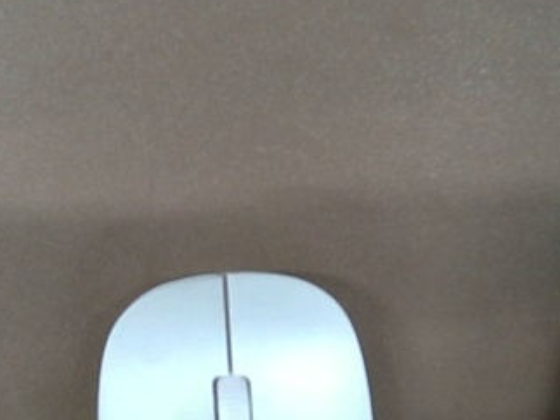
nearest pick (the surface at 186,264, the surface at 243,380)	surface at 243,380
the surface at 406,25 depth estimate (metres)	0.145
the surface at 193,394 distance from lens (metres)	0.125
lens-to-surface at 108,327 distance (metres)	0.145
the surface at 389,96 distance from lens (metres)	0.146
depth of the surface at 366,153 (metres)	0.146
